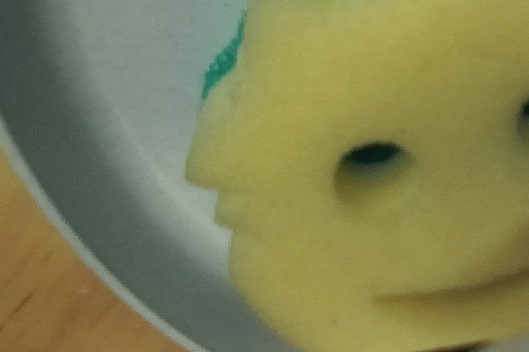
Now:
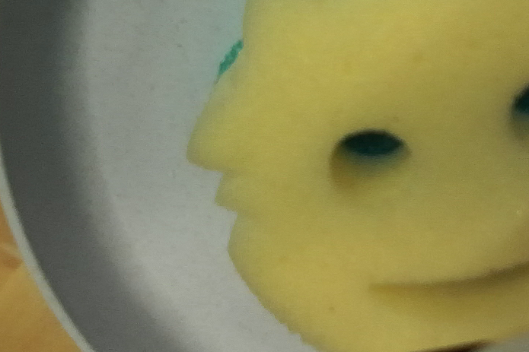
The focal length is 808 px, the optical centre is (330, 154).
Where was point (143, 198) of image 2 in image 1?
[121, 49]
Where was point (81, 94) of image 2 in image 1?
out of view
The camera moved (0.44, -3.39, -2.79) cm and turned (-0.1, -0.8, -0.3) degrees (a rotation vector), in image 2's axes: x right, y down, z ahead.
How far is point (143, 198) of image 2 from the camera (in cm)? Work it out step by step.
Same point in image 1: (121, 49)
Lens distortion: small
Corrected for the turn = (121, 49) rotated by (0.1, 0.8, 0.3) degrees = (134, 47)
Parallax in y = 47 - 198 = -151 px
Pixels from centre = 47 - 154 = -107 px
Depth = (focal length × move down - pixels from centre × move ahead) / parallax = (808 × (-3.39) - (-107) × (-2.79)) / (-151) = (-2739.12 - 298.53) / (-151) = -3037.65 / (-151) = 20.1 cm
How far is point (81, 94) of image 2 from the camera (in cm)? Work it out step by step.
Same point in image 1: out of view, so can't triangulate
Depth ≈ 18.6 cm
